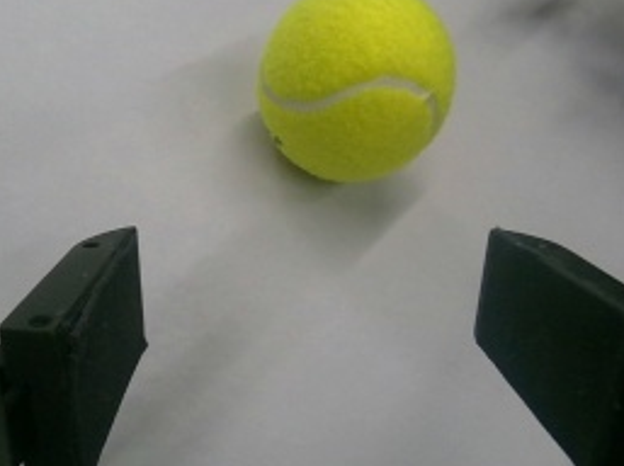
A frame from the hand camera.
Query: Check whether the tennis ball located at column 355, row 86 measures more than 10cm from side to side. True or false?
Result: false
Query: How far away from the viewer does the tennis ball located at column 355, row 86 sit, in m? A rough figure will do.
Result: 0.15m
